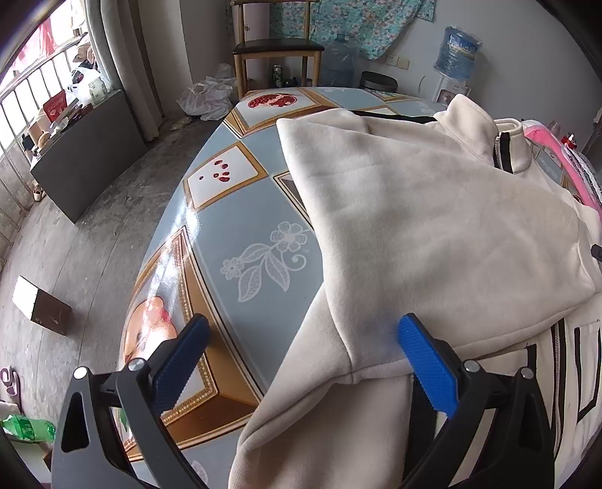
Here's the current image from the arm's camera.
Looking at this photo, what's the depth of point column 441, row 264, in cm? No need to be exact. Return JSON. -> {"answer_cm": 12}
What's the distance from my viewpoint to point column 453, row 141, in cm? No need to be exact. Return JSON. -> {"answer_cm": 20}
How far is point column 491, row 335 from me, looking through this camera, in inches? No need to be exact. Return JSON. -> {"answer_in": 4}
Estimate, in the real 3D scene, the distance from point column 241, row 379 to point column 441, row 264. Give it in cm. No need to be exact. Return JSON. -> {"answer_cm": 13}
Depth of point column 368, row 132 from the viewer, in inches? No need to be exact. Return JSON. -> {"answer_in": 7}
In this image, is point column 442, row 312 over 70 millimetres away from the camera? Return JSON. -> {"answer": true}
